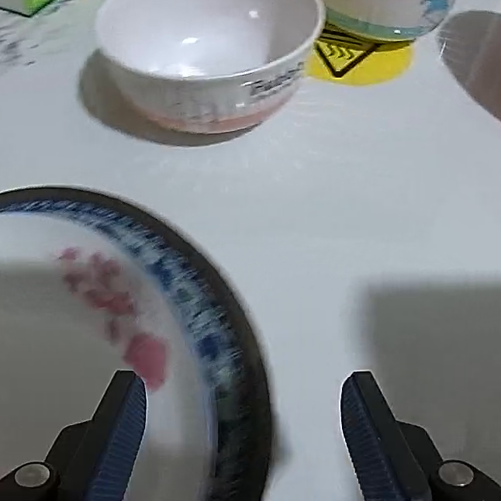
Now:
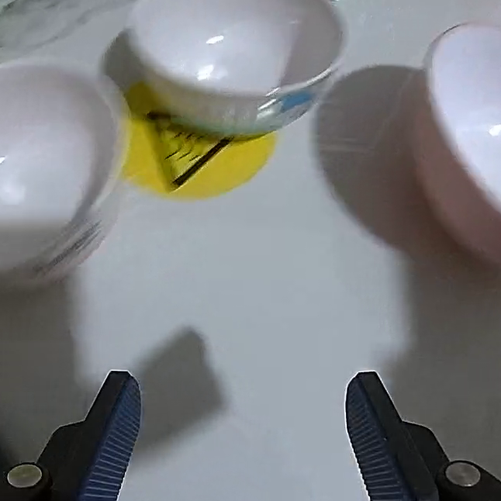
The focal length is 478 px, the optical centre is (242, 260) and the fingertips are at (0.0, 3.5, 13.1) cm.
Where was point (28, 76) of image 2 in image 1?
out of view
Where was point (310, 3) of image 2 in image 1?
out of view
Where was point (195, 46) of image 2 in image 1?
out of view
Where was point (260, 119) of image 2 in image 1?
[411, 18]
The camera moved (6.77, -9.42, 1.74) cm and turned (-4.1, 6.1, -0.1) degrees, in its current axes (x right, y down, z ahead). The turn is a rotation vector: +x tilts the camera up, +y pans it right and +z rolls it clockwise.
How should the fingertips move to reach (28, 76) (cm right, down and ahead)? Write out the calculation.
Match in image 1: out of view, so can't triangulate
Depth by eye ≈ 21.0 cm
Right of the camera ≈ -10.8 cm
Down from the camera ≈ -9.2 cm
From the fingertips = (right, down, depth) − fingertips = (-10.8, -9.2, 21.0) − (0.0, 3.5, 13.1) = (-10.8, -12.7, 7.9) cm
Between the fingers? no
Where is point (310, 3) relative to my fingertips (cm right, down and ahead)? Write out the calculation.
Match in image 1: out of view, so can't triangulate
Depth by eye ≈ 25.1 cm
Right of the camera ≈ 4.0 cm
Down from the camera ≈ -15.1 cm
From the fingertips = (right, down, depth) − fingertips = (4.0, -15.1, 25.1) − (0.0, 3.5, 13.1) = (4.0, -18.6, 12.0) cm
Between the fingers? no
